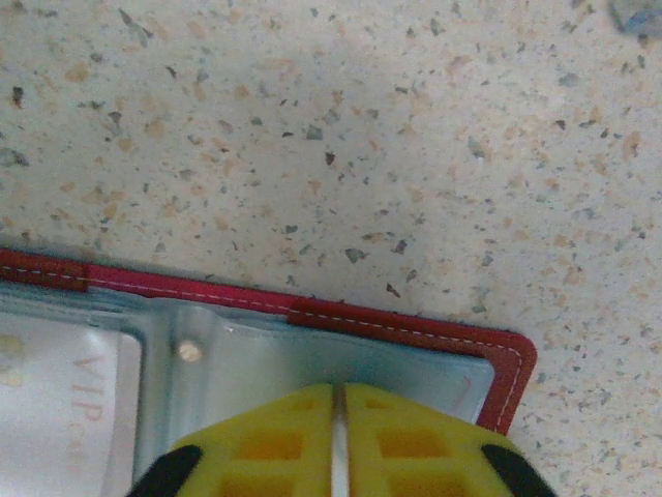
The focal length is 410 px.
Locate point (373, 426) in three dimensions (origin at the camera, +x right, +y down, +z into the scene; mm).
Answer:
(7, 30, 70)

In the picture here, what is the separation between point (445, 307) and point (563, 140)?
0.04 m

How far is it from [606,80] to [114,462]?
5.13 inches

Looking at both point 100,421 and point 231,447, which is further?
point 100,421

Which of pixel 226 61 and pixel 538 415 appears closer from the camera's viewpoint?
pixel 226 61

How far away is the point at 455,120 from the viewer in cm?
8.0

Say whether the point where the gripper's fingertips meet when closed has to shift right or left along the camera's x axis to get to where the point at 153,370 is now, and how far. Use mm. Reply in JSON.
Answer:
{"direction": "left", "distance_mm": 39}

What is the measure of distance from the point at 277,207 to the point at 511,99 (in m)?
0.05

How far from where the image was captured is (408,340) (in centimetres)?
9.2

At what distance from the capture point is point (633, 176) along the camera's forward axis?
0.278 ft

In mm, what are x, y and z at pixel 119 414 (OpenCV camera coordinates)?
(-45, 34, 85)

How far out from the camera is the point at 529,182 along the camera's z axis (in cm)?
8.4

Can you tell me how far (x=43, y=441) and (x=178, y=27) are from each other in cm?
8.9

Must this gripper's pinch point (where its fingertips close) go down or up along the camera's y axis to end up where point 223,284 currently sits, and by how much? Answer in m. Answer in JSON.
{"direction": "up", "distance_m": 0.028}

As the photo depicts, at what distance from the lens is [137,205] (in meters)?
0.08

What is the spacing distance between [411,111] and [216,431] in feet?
0.23

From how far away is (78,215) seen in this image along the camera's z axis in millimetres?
82

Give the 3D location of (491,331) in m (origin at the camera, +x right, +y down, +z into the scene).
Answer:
(0.037, 0.018, 0.093)

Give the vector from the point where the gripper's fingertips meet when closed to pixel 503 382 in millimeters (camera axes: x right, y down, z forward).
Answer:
(39, -4, 3)

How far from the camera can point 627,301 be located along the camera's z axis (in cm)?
9.4

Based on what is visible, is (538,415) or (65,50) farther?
(538,415)

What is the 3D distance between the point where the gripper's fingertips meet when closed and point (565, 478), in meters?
0.07

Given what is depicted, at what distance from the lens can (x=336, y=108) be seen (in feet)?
0.26

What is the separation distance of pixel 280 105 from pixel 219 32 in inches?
0.65

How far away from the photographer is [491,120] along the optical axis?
3.16 inches
